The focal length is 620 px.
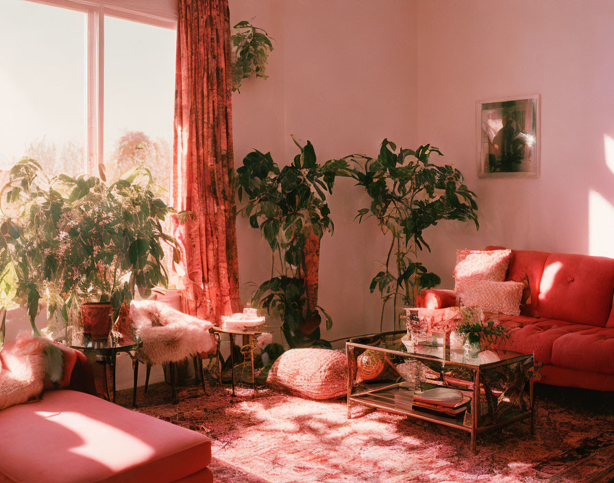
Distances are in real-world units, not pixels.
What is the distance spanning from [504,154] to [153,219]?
3314 millimetres

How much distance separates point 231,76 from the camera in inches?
195

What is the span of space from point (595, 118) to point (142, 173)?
360 cm

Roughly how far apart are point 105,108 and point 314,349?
2.23m

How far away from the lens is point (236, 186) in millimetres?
4930

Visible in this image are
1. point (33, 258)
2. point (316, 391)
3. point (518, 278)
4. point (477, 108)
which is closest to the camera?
point (33, 258)

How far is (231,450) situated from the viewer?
10.7ft

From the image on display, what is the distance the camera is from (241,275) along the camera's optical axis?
517 cm

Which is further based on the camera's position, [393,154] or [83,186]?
[393,154]

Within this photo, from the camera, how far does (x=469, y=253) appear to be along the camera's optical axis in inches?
205

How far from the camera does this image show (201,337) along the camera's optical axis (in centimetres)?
400

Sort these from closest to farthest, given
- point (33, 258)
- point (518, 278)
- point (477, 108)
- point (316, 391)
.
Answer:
point (33, 258), point (316, 391), point (518, 278), point (477, 108)

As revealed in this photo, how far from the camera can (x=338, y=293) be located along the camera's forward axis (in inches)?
231

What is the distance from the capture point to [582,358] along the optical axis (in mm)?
3826

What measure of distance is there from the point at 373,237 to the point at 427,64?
6.04 feet

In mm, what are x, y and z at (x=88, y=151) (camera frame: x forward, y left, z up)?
(4254, 1494, 612)

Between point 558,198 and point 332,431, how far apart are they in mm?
3010

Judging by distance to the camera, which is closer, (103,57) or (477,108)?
(103,57)

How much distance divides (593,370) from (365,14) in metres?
3.87

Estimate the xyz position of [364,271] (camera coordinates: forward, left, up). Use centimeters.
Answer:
(611, -56, -29)

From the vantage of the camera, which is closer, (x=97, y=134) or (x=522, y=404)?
(x=522, y=404)

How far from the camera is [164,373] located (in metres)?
4.61

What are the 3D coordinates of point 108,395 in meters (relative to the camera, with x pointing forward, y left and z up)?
(3.58, 1.14, -0.89)
